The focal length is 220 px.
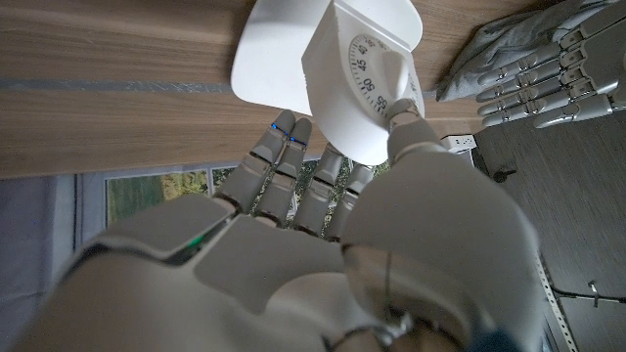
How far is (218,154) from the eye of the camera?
51.9 cm

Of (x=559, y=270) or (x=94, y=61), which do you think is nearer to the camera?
(x=94, y=61)

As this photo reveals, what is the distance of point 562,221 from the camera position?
5.487 ft

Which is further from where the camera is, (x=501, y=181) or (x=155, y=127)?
(x=501, y=181)

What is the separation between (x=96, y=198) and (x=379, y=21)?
0.586 metres

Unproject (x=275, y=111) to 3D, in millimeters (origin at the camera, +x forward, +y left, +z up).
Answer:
(410, 77, 124)

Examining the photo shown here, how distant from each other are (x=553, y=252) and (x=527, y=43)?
2205 mm

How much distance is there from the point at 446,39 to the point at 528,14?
10.7 centimetres

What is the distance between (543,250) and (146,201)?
2.583 meters

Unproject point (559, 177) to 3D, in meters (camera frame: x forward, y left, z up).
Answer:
(1.690, -1.877, 0.046)

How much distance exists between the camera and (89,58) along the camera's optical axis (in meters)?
0.235

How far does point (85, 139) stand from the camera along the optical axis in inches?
13.76

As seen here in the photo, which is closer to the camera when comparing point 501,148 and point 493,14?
point 493,14

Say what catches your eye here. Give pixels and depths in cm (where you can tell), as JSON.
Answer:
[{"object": "plate", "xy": [269, 59], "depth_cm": 27.1}, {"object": "round dial", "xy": [372, 71]}]

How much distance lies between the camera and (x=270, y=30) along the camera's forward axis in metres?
0.238

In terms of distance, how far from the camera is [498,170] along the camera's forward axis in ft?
6.624

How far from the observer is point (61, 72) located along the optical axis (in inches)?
9.52

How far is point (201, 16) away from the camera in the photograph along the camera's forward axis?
223mm
